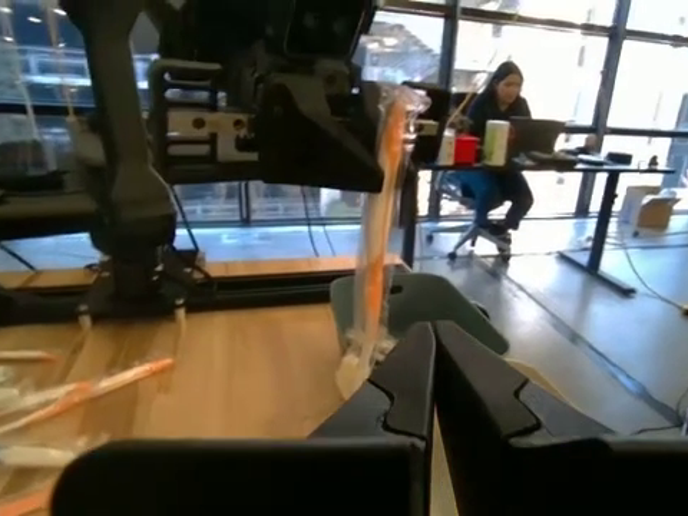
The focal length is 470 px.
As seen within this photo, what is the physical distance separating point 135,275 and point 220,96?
433 mm

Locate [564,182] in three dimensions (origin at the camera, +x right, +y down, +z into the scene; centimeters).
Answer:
(194.4, -66.5, 388.9)

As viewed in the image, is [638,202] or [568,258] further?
[638,202]

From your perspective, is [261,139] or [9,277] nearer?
[261,139]

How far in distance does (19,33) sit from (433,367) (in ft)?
12.692

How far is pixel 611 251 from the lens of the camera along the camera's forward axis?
3417 millimetres

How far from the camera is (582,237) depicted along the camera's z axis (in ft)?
11.959

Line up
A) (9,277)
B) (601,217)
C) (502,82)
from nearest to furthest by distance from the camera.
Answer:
1. (9,277)
2. (502,82)
3. (601,217)

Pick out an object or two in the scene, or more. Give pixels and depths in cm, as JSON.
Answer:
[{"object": "person", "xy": [496, 106], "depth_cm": 251.6}]

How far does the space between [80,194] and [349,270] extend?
21.56 inches

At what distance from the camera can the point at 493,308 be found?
2558mm

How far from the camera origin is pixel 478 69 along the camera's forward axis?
3.495 metres

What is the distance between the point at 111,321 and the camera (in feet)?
1.978

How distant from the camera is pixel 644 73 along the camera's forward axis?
373.1 centimetres

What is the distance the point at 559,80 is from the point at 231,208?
2849mm

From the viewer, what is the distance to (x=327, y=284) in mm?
698

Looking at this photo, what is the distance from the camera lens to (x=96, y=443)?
0.408 metres

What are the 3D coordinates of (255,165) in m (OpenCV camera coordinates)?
(-0.047, -0.051, 0.260)
